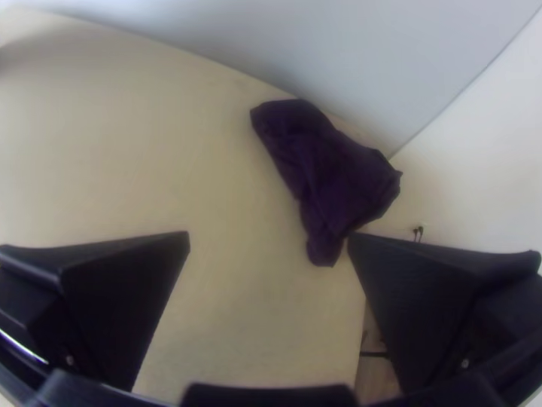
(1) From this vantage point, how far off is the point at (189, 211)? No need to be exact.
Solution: 0.34 metres or so.
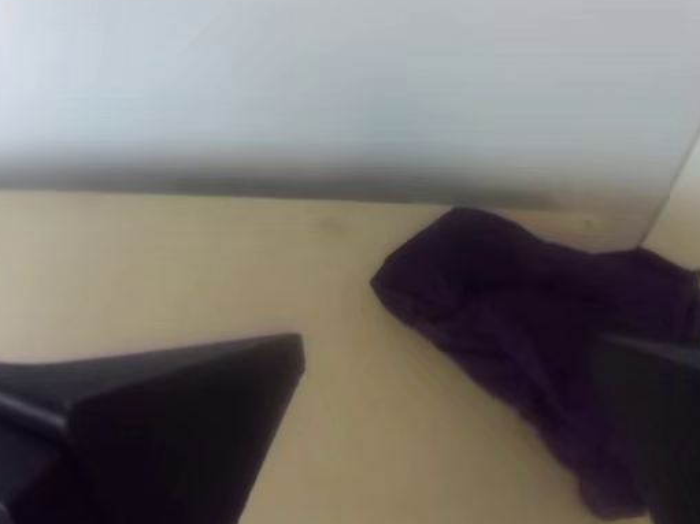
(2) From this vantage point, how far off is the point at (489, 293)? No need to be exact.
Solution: 0.35 metres or so.
